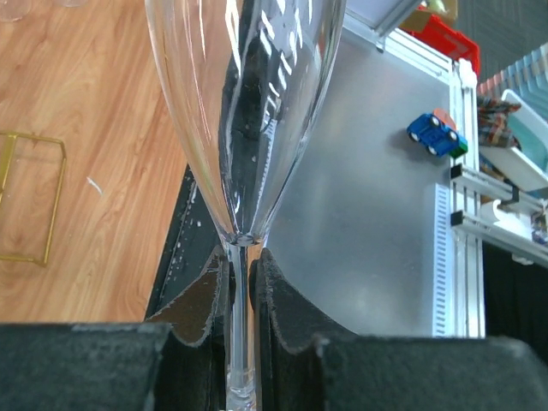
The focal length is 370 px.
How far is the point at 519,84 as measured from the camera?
1.820 meters

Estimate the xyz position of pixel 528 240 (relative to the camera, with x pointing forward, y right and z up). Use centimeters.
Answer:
(83.8, 55.1, -7.5)

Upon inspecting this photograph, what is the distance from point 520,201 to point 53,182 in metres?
0.917

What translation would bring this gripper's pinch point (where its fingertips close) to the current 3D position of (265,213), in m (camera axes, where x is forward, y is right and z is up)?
(-0.039, 0.010, 0.016)

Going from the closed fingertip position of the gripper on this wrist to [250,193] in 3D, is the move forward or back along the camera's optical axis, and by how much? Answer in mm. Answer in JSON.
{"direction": "back", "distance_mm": 44}

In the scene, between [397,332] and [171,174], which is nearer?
[171,174]

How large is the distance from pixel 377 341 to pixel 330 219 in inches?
23.89

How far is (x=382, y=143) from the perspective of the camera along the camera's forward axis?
0.745 metres

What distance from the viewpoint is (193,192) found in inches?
21.46

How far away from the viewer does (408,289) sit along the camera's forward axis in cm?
66.4

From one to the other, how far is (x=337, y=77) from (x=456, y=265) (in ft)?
1.419

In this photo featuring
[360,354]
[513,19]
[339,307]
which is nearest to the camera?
[360,354]

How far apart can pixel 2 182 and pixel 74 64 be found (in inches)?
8.03

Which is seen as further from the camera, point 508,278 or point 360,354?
point 508,278

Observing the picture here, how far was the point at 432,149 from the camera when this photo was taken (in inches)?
30.89

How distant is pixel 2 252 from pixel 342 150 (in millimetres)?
549

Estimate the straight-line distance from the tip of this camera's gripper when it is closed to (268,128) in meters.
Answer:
0.067

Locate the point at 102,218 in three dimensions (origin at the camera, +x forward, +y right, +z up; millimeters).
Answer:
(477, -229, -17)

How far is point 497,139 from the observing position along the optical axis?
164.6cm

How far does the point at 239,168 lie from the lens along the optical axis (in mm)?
99

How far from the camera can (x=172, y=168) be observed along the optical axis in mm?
541

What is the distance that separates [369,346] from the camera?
34 mm

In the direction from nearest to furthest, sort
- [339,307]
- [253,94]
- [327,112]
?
[253,94] < [339,307] < [327,112]

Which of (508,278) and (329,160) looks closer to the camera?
(329,160)

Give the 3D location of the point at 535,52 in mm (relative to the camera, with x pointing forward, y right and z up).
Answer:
(1801, 1210, 710)

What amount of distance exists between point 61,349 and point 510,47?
3.569 meters

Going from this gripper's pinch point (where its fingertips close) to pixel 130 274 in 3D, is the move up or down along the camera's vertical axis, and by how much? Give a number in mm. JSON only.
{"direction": "down", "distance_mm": 71}
